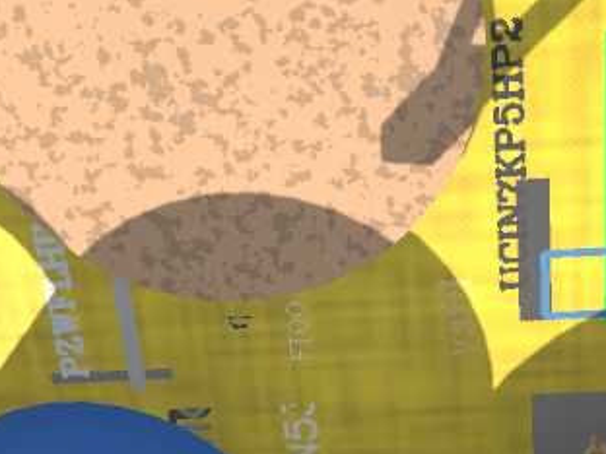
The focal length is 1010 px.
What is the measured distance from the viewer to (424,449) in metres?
0.211

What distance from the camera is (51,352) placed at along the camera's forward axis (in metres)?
0.215

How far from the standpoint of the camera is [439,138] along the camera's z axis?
18.5 cm

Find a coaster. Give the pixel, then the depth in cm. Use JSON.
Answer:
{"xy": [212, 39], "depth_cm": 18.5}

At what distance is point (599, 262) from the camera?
0.193m

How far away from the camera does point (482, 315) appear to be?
19.9cm

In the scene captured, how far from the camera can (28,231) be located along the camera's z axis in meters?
0.207
